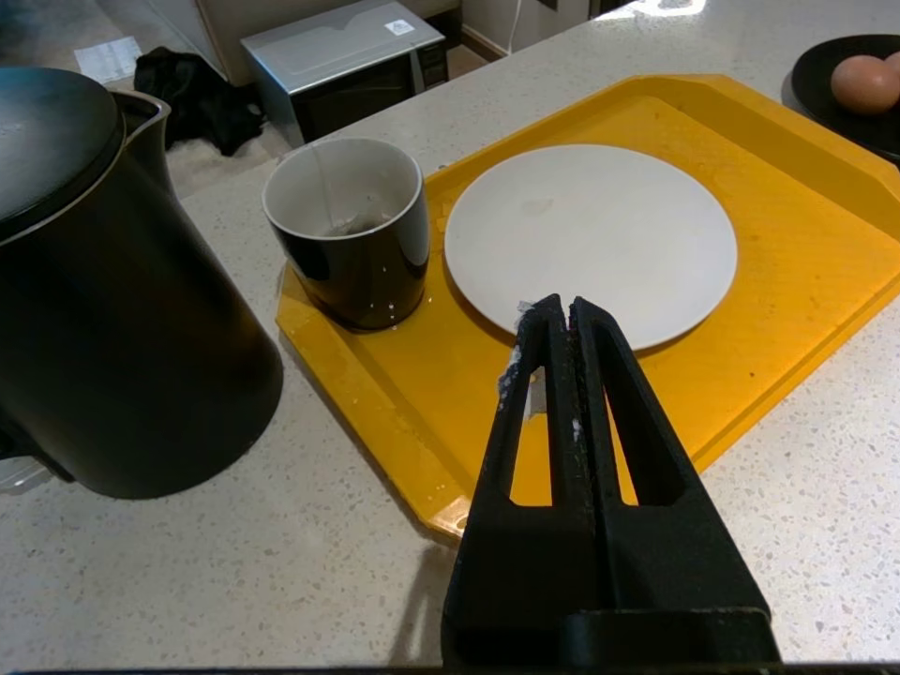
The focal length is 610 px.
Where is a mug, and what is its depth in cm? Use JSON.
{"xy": [344, 190], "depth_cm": 38.1}
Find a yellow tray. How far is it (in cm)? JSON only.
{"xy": [835, 237], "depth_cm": 45.4}
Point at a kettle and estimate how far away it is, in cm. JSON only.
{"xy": [85, 331], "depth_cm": 25.1}
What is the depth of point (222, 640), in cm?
29.6
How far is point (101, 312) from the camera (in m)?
0.251
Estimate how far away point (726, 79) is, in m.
0.533
